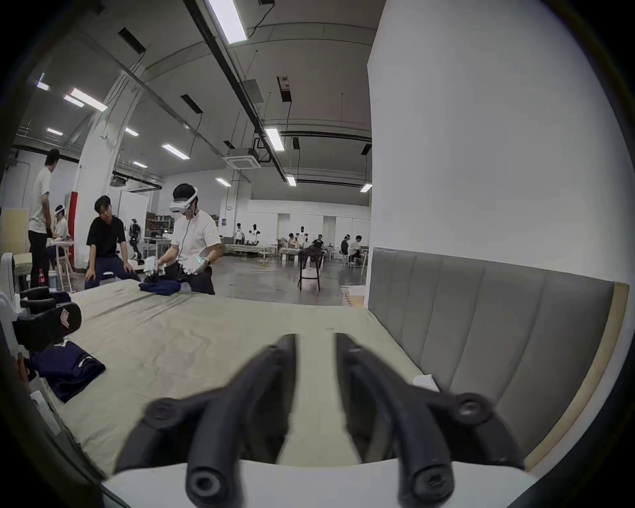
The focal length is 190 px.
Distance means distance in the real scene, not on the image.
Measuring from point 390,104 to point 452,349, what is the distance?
1.534 m

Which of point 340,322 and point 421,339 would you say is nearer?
point 421,339

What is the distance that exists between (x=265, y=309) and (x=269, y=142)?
5257mm

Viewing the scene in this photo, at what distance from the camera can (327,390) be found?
1.376 feet

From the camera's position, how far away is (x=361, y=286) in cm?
371.5

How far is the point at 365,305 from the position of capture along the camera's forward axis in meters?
1.542

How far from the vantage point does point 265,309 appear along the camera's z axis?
0.985 m

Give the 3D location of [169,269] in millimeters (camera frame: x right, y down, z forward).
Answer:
(-1237, 124, 1256)

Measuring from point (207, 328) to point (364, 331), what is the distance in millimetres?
688

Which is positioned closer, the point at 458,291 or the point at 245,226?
the point at 458,291

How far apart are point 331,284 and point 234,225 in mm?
5676

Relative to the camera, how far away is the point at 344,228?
7.719 m

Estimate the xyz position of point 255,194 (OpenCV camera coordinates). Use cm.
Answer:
(-272.0, -261.1, 766.1)

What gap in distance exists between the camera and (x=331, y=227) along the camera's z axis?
780.0cm

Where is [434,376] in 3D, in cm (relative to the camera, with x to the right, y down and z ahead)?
(34.3, 35.9, 40.8)

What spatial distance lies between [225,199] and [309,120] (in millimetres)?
4964

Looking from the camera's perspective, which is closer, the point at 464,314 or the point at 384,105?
the point at 464,314

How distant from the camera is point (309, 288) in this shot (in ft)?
10.717

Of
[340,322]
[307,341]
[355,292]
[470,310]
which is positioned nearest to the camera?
[470,310]

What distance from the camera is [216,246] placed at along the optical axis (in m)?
1.405

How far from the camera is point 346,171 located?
27.469 feet

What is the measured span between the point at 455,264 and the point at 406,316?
11.94 inches

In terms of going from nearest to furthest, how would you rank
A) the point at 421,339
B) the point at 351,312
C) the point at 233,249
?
the point at 421,339, the point at 351,312, the point at 233,249
